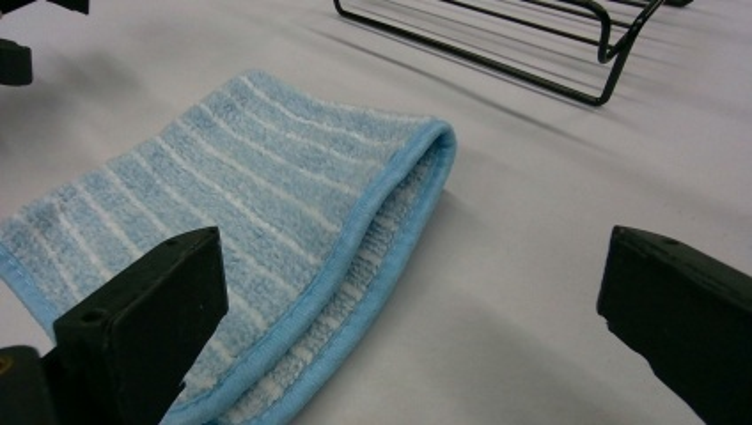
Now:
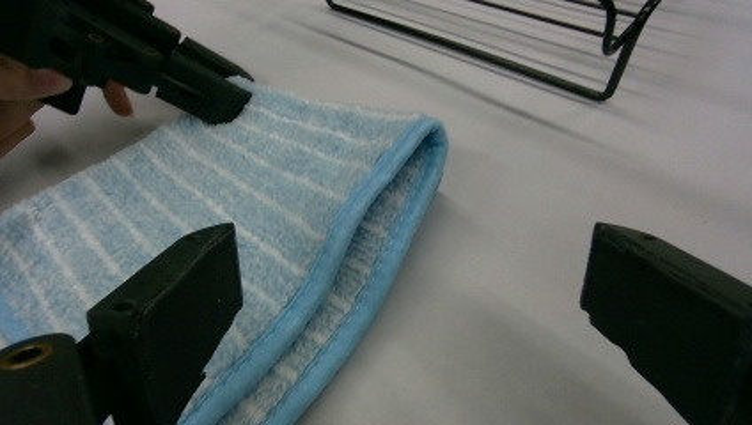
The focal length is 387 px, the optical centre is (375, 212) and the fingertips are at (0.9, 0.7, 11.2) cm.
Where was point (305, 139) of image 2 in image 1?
[321, 138]
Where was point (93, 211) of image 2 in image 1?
[116, 202]
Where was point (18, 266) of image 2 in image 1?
[47, 252]
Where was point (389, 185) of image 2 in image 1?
[401, 183]
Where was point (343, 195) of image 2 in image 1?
[358, 191]
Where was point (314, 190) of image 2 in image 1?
[331, 186]
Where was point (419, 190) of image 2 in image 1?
[428, 187]
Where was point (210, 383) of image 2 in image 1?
[232, 361]
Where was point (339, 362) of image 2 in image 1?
[351, 345]
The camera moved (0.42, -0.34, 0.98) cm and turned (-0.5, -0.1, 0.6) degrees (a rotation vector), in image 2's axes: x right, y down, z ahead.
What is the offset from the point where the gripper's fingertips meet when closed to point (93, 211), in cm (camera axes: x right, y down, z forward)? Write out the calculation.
In image 1: (116, 202)
Lens distortion: small
Corrected for the turn = (116, 202) rotated by (0.5, 0.1, -0.6) degrees = (117, 201)
Parallax in x = 117 - 93 = 24 px
Pixels from centre = 117 - 375 = -258 px
Depth = (focal length * move right - pixels from centre * move ahead) / parallax = (387 * 0.42 - (-258) * 0.98) / 24 = (162.54 - (-252.84)) / 24 = 415.38 / 24 = 17.3 cm
Right of the camera: about -12.8 cm
Down from the camera: about 0.0 cm
Offset = (right, down, depth) - fingertips = (-12.8, 0.0, 17.3) - (0.9, 0.7, 11.2) = (-13.7, -0.7, 6.1) cm
Is that point where the fingertips would close? no
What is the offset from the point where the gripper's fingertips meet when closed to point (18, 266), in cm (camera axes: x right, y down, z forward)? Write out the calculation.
In image 1: (47, 252)
Lens distortion: small
Corrected for the turn = (47, 252) rotated by (0.5, 0.1, -0.6) degrees = (49, 252)
Parallax in x = 49 - 18 = 31 px
Pixels from centre = 49 - 375 = -326 px
Depth = (focal length * move right - pixels from centre * move ahead) / parallax = (387 * 0.42 - (-326) * 0.98) / 31 = (162.54 - (-319.48)) / 31 = 482.02 / 31 = 15.5 cm
Right of the camera = (x - centre x) * depth / focal length = (18 - 375) * 15.5 / 387 = -14.3 cm
Down from the camera = (y - centre y) * depth / focal length = (266 - 212) * 15.5 / 387 = 2.2 cm
Offset = (right, down, depth) - fingertips = (-14.3, 2.2, 15.5) - (0.9, 0.7, 11.2) = (-15.2, 1.5, 4.3) cm
Is that point where the fingertips would close? no
